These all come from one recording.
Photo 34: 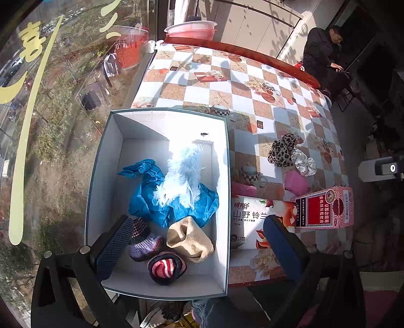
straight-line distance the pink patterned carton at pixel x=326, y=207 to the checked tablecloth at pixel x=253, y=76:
0.473 metres.
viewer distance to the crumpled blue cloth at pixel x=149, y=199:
0.257 metres.
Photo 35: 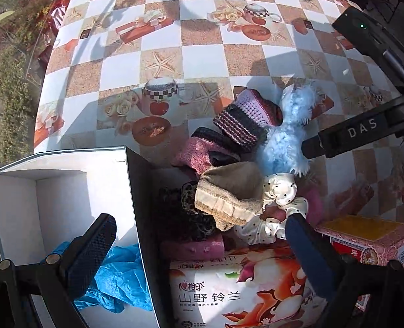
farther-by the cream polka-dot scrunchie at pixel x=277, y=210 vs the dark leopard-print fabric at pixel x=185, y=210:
0.031 metres.
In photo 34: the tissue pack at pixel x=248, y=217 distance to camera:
0.240 metres.
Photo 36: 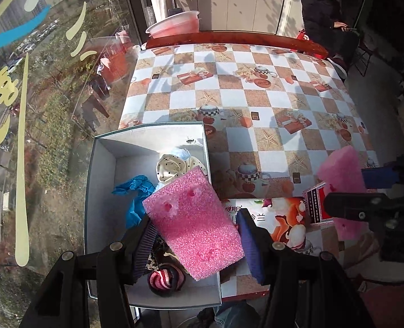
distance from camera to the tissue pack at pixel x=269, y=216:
0.252 metres.
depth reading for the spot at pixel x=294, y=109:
0.414 metres.
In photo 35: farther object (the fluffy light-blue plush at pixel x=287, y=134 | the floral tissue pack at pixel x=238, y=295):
The fluffy light-blue plush.
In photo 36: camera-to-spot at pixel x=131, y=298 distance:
0.195 metres.
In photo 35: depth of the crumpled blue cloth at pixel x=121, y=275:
0.187 metres.
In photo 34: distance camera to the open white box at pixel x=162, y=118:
0.264 metres.
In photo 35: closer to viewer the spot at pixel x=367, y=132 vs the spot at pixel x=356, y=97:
The spot at pixel x=367, y=132.
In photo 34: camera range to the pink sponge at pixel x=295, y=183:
0.324 metres.
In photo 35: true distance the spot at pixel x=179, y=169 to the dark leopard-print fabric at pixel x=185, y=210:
0.068 metres.
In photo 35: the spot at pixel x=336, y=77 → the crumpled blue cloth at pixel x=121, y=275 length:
0.449 metres.
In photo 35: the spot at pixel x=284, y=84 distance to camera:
0.277 metres.
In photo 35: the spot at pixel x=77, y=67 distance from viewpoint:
0.267 metres.
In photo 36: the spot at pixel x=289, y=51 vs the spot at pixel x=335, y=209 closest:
The spot at pixel x=335, y=209.
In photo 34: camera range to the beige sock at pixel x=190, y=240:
0.221 metres.
